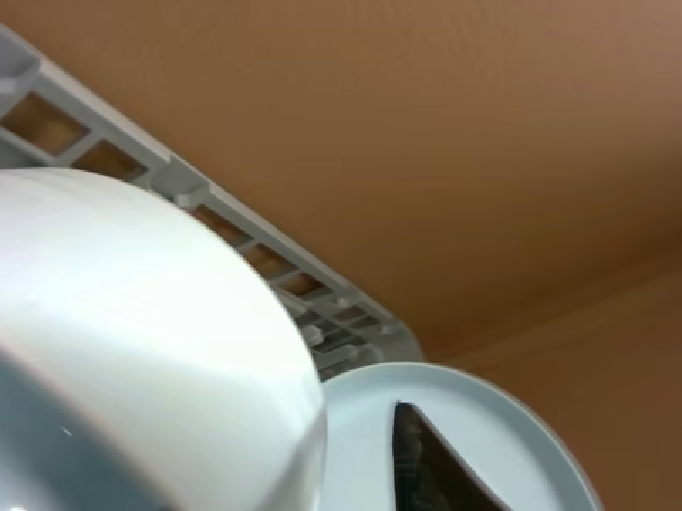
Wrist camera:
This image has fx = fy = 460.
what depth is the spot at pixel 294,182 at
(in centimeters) 29.6 cm.
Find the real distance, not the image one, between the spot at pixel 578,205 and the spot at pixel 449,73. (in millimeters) 204 mm.
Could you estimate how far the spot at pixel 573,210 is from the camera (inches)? 15.5 in.
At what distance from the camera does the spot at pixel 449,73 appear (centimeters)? 25.1 cm.
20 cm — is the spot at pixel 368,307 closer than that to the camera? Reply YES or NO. NO.
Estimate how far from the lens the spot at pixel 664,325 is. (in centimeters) 51.4 cm.
